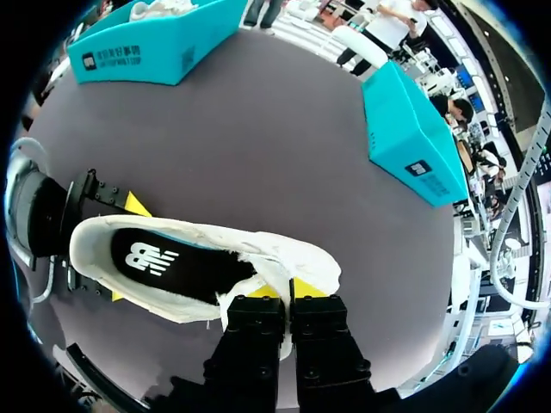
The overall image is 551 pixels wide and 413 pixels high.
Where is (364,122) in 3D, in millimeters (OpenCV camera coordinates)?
(188, -219, 380)

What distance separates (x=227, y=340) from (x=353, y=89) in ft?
1.854

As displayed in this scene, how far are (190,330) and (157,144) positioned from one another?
0.257 m

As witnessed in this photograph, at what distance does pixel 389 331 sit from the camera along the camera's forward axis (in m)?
0.303

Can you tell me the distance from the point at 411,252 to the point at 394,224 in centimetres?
10.2

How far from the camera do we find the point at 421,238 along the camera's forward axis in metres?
0.401

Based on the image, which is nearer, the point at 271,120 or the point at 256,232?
the point at 256,232

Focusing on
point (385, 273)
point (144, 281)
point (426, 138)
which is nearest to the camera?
point (144, 281)

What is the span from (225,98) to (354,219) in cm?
30.6

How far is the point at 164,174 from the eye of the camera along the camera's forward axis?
0.195m

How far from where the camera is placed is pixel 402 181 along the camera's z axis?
0.389m

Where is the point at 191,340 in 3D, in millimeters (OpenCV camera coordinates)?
(-126, 169, 168)

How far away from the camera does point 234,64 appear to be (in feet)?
0.878

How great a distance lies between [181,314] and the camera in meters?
0.146

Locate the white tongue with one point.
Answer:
[258,268]

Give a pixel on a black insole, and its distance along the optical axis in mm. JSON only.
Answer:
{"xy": [163, 262], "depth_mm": 149}

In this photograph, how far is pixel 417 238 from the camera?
393mm

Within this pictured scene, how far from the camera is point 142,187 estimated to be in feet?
0.589

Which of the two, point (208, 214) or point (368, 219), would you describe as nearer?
point (208, 214)
